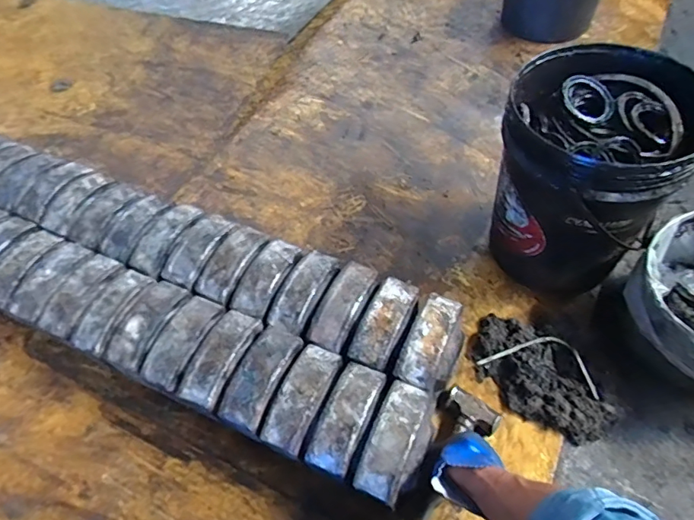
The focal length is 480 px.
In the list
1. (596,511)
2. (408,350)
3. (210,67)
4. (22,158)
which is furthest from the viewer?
(210,67)

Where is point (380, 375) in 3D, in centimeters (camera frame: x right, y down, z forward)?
(5.4, 18.5, 76.0)

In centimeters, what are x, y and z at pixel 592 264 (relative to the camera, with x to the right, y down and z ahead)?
(47.4, 1.0, 91.0)

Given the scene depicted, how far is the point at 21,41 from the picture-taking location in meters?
1.828

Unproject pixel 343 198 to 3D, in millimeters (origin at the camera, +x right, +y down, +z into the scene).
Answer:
(-8, -160, 1240)

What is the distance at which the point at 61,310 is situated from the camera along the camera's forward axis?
882 millimetres

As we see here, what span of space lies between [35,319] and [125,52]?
3.804 feet

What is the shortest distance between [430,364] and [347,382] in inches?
5.24

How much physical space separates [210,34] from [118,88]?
0.353 meters

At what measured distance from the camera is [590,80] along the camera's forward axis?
2.960 feet

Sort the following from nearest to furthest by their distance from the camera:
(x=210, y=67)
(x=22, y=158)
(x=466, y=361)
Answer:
(x=466, y=361) → (x=22, y=158) → (x=210, y=67)

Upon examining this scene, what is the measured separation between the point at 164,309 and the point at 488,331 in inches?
24.19

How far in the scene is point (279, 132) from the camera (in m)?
1.398

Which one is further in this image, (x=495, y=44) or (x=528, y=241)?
(x=495, y=44)

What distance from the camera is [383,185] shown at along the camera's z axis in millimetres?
1263

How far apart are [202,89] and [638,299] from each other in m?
1.330

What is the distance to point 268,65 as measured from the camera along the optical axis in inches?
59.27

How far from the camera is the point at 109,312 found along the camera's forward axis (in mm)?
862

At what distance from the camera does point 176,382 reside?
0.792 meters

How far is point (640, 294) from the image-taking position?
2.672 feet

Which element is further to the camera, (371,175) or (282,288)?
(371,175)

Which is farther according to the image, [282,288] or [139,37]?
[139,37]

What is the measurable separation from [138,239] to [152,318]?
0.634ft
